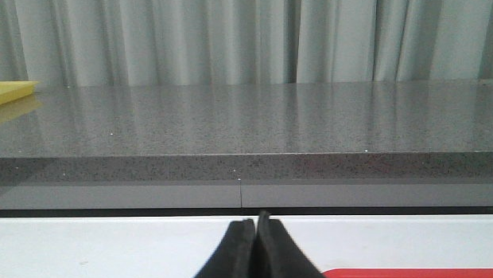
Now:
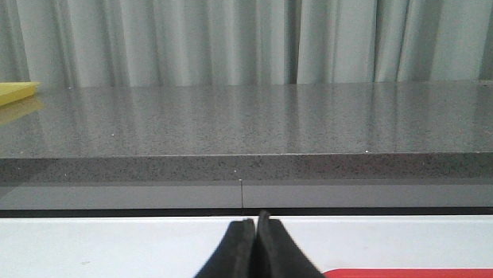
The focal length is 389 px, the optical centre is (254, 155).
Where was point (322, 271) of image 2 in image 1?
[322, 271]
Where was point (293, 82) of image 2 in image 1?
[293, 81]
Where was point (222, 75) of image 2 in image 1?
[221, 74]
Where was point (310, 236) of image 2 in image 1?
[310, 235]
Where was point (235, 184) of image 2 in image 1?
[234, 183]
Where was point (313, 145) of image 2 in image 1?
[313, 144]
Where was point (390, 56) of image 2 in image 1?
[389, 56]
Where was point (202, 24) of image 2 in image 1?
[201, 23]
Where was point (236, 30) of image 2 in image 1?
[235, 30]
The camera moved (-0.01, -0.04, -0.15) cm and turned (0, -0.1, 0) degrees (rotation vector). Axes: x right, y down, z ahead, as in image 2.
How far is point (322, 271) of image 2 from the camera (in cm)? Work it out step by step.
Same point in image 1: (322, 271)
Lens distortion: small
Corrected for the turn = (322, 271) rotated by (0, 0.1, 0) degrees = (323, 271)
Shift in x = 323 - 322 = 1 px, too small to triangulate
Depth by eye ≈ 45.3 cm
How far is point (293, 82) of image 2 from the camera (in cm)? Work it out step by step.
Same point in image 1: (293, 81)
Lens distortion: small
Corrected for the turn = (293, 81) rotated by (0, 0.1, 0) degrees = (294, 81)
Shift in x = 294 - 293 = 1 px, too small to triangulate
Depth by eye ≈ 116.7 cm
